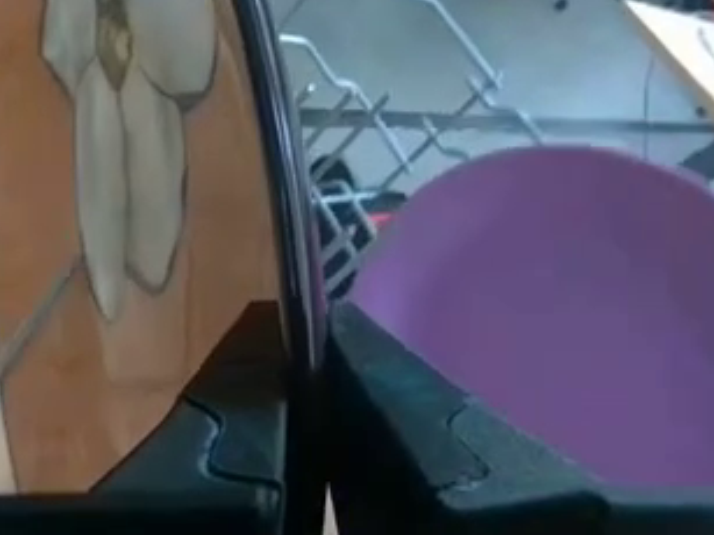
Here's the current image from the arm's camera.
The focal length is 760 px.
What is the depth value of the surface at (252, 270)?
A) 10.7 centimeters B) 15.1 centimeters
A)
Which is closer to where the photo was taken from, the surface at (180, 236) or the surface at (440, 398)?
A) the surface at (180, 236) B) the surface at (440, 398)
B)
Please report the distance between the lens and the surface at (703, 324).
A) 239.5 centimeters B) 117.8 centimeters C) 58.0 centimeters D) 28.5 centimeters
D)
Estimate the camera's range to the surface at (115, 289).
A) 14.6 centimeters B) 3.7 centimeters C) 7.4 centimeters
A)
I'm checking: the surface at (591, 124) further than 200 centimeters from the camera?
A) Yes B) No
A)
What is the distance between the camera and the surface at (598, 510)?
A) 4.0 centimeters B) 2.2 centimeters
A)
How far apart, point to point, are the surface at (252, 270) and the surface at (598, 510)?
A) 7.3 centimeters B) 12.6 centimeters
A)
